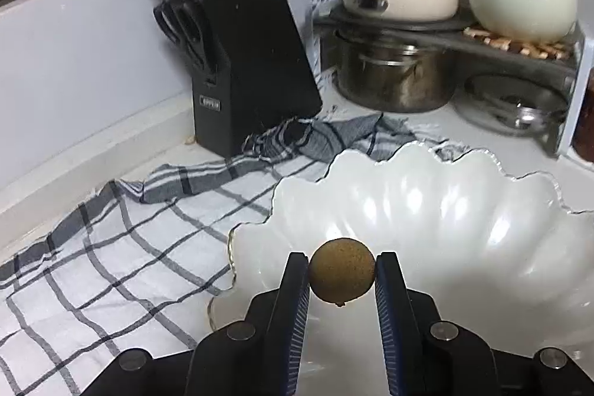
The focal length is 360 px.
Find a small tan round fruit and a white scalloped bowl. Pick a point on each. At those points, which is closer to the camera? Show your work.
Small tan round fruit: at (344, 264), depth ≈ 11.4 cm
White scalloped bowl: at (521, 269), depth ≈ 27.1 cm
Comparison: 11.4 < 27.1
Closer: small tan round fruit
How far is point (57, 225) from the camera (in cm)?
31.1
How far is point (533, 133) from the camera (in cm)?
48.7
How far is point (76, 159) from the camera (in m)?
0.35
